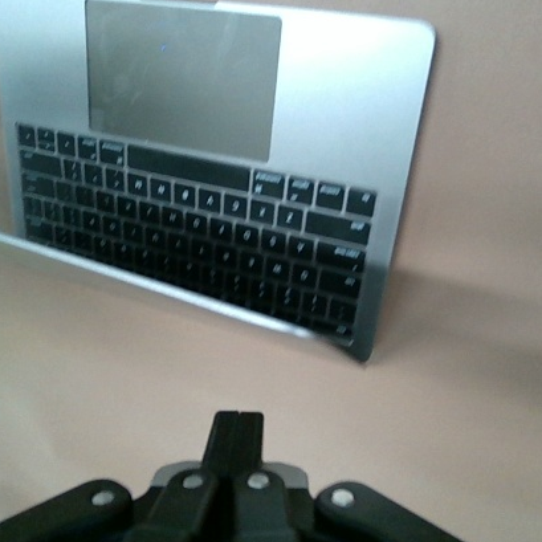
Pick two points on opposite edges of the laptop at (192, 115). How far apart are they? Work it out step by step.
True size ≈ 19.7 cm
Edge pixels: (160, 290), (214, 2)
Apparent size = sqrt((214 - 160)^2 + (290 - 2)^2) = 293 px
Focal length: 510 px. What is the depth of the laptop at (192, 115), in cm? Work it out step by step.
Distance = focal length * true size / apparent size = 510 * 19.7 / 293 = 34.3 cm
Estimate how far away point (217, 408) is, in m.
0.409
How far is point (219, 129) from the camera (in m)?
0.319
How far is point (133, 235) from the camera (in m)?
0.371
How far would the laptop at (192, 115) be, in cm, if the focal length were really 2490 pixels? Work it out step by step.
Distance = focal length * true size / apparent size = 2490 * 19.7 / 293 = 167.4 cm
